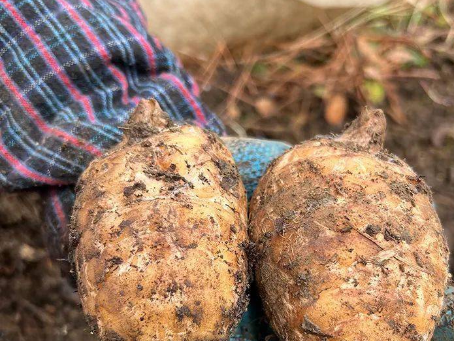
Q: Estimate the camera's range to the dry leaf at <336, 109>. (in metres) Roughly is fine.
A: 0.54
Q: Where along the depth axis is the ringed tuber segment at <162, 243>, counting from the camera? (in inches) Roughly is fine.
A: 11
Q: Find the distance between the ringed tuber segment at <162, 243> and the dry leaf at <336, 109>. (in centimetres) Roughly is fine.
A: 29
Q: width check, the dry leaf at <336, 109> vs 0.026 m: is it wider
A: No.
